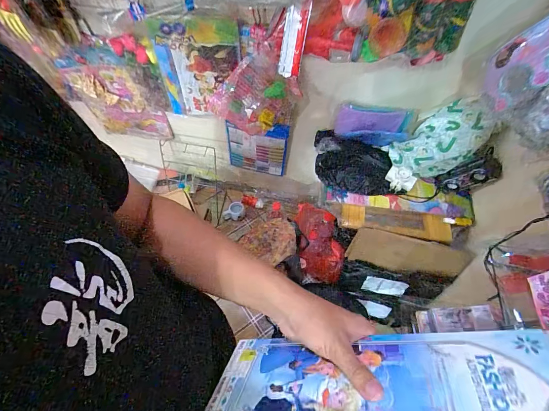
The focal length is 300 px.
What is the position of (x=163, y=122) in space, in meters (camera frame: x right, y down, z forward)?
(-0.466, -0.349, 1.257)

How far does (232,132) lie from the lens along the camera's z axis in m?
1.218

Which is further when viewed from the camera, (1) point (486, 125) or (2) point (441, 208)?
(2) point (441, 208)

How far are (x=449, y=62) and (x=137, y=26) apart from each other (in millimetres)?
882

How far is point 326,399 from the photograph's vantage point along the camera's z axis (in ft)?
0.910

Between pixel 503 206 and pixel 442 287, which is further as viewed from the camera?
pixel 442 287

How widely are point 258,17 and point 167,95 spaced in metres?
0.415

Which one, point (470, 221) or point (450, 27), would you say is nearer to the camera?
point (450, 27)

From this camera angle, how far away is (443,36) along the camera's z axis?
25.32 inches

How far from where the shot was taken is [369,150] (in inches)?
40.98

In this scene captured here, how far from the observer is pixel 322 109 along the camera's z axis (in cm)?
106.9

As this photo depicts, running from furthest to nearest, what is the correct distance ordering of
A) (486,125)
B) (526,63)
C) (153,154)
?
(153,154) > (486,125) > (526,63)

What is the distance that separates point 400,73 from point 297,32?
0.396 meters

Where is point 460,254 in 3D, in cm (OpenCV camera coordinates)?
(59.8, 15.8, 96.0)

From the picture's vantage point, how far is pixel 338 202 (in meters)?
1.003

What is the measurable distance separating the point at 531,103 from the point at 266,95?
0.634 metres

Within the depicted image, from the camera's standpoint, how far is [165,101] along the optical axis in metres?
1.041

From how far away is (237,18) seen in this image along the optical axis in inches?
31.36

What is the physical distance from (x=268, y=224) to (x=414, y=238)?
54.4cm

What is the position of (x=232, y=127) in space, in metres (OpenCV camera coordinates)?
(-0.168, -0.309, 1.190)

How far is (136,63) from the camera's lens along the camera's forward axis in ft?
3.095

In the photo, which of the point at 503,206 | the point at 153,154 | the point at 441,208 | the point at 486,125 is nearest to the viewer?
the point at 486,125

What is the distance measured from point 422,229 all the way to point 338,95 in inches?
20.13
